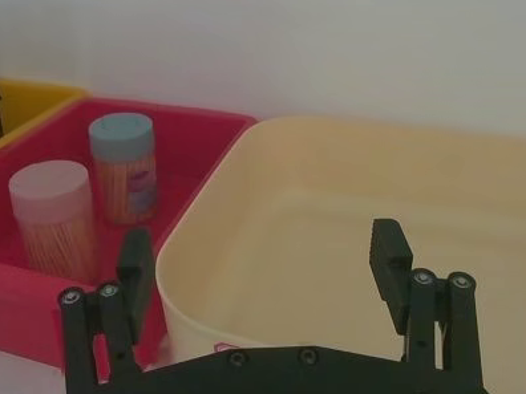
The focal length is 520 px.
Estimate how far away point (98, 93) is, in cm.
51.7
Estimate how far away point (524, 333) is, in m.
0.323
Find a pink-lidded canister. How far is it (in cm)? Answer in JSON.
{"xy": [51, 191], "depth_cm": 31.9}
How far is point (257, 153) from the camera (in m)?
0.418
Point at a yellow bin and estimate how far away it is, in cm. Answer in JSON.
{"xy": [27, 102], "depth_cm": 52.6}
